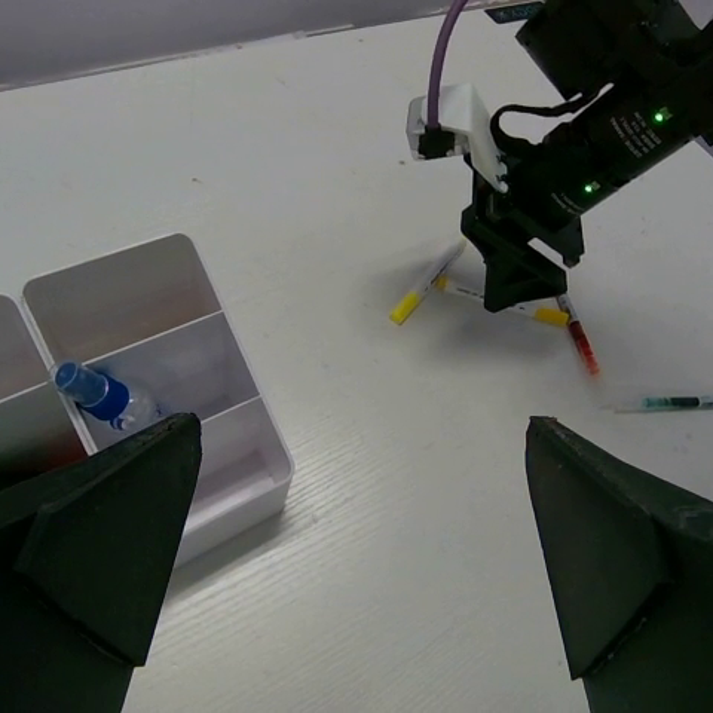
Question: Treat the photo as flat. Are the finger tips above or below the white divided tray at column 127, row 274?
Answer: below

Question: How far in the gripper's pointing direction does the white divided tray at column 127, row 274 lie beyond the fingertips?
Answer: 17.1 cm

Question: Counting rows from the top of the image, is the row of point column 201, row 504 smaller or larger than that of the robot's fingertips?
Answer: larger

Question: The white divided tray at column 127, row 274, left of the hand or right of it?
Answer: left

